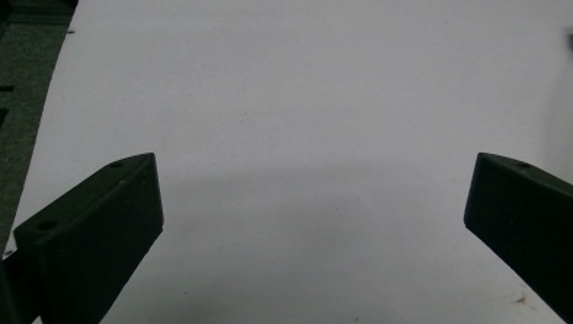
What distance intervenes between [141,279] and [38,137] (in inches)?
3.30

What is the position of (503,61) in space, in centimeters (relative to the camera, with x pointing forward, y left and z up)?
(21.0, -14.8, 6.8)

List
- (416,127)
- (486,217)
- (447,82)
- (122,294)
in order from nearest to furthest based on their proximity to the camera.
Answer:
(486,217) → (122,294) → (416,127) → (447,82)

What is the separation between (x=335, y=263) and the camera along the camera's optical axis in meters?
0.126

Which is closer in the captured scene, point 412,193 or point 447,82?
point 412,193

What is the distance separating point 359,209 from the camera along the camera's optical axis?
14.0 centimetres

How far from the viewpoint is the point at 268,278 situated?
12.1cm

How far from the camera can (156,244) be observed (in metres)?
0.123

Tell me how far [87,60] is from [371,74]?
15.8 cm

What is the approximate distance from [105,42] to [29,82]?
1.037 m

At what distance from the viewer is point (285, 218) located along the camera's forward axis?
134 millimetres

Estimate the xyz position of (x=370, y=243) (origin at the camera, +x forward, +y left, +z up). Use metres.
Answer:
(0.132, -0.035, -0.034)

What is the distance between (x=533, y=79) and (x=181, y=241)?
0.236 meters

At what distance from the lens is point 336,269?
0.125m

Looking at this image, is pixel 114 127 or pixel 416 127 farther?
pixel 416 127

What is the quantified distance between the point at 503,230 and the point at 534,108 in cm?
15.2

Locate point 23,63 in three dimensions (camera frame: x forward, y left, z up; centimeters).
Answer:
(98.6, 81.3, 30.7)

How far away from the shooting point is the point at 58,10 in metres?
1.125

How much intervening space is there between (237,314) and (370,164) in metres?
0.088

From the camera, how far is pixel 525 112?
0.608ft

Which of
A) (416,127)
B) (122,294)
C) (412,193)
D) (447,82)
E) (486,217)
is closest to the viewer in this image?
(486,217)

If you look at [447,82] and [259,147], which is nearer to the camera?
[259,147]

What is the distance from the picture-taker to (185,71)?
0.565ft
